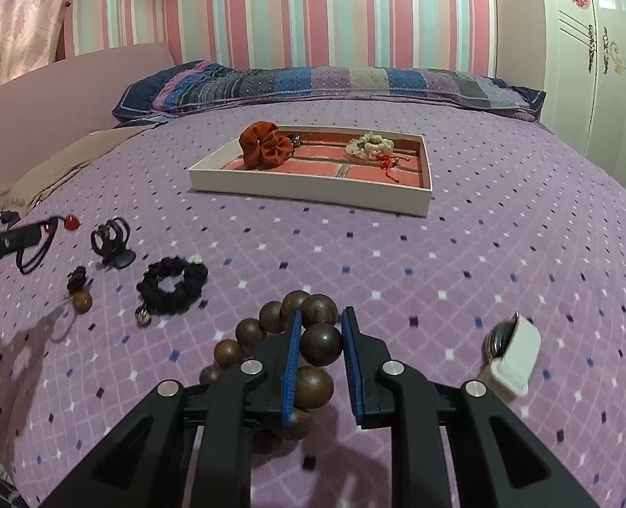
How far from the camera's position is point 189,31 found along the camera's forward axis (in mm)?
1308

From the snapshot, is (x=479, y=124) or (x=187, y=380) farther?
(x=479, y=124)

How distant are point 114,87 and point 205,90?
628 mm

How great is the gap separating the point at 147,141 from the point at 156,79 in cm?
85.6

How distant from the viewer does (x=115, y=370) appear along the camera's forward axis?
153mm

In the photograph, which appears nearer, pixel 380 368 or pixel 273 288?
pixel 380 368

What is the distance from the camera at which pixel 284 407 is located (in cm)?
6.2

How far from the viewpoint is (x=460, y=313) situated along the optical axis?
18.0 cm

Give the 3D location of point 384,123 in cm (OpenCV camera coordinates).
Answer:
(18.5, -33.9, 63.2)

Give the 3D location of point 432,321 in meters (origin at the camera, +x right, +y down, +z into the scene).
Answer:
(0.086, 0.049, 0.179)

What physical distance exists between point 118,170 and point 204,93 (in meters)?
0.764

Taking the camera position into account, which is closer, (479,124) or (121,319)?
(121,319)

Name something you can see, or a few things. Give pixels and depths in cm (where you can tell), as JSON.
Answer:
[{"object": "white wardrobe", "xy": [605, 56]}, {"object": "small brown bead ornament", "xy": [81, 296]}, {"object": "rust scrunchie", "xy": [264, 145], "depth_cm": 39.8}, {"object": "brown wooden bead bracelet", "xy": [273, 317]}, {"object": "black scrunchie", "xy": [172, 283]}, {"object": "striped pillow", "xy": [318, 83], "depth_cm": 98.5}]

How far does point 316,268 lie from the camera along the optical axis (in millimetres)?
230

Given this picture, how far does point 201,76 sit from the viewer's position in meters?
1.245

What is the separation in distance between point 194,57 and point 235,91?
36.99 inches

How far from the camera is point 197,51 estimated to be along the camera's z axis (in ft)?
4.648

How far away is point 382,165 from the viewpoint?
1.335 ft
